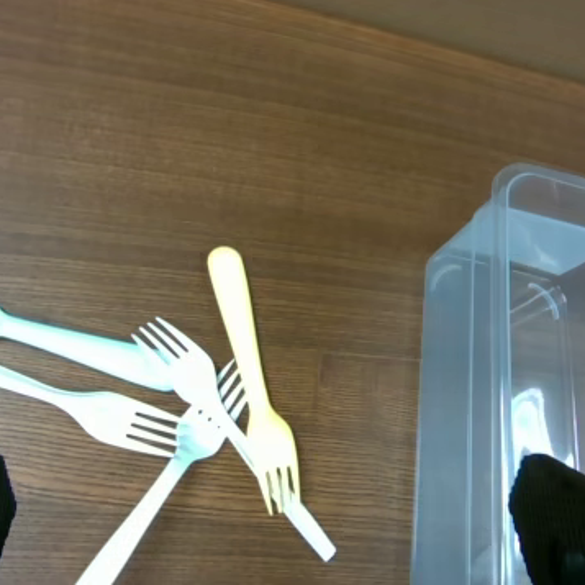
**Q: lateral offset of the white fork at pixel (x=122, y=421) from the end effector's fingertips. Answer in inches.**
left: 3.1 inches

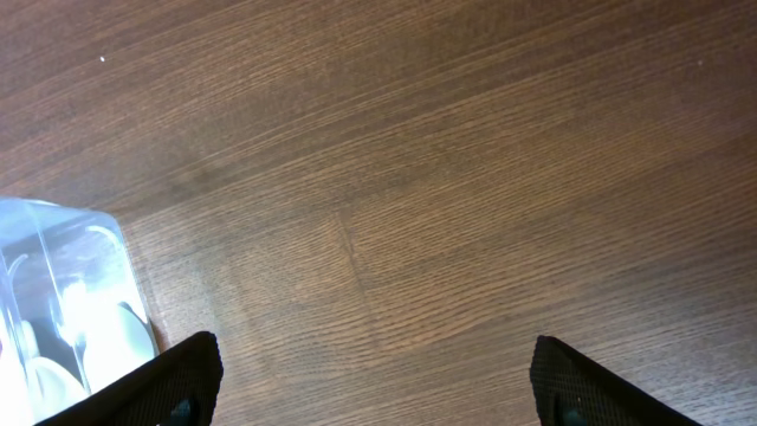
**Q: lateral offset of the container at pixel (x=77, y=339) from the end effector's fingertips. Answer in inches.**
left: 8.5 inches

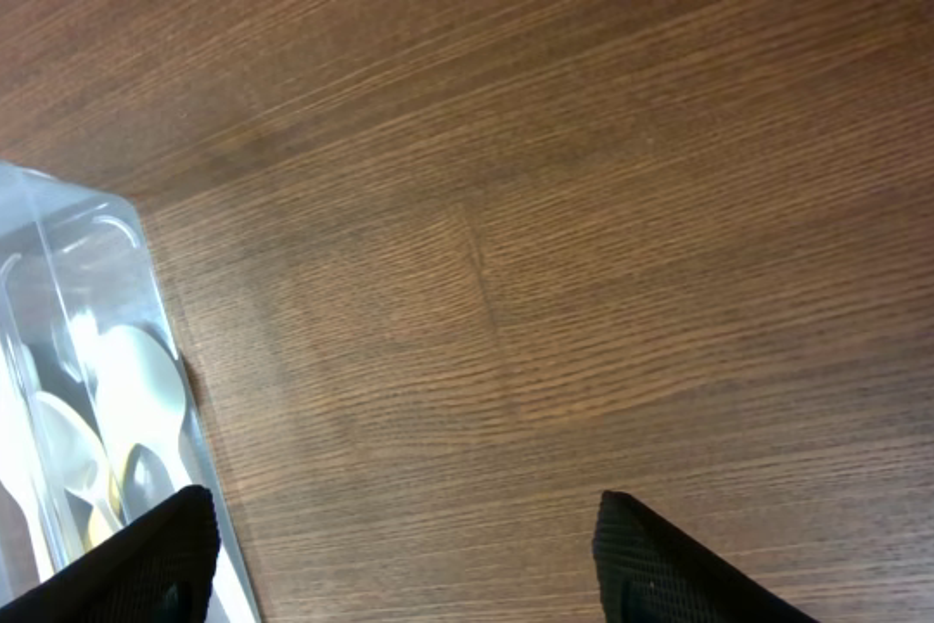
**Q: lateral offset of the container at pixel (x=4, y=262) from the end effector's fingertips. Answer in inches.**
left: 8.7 inches

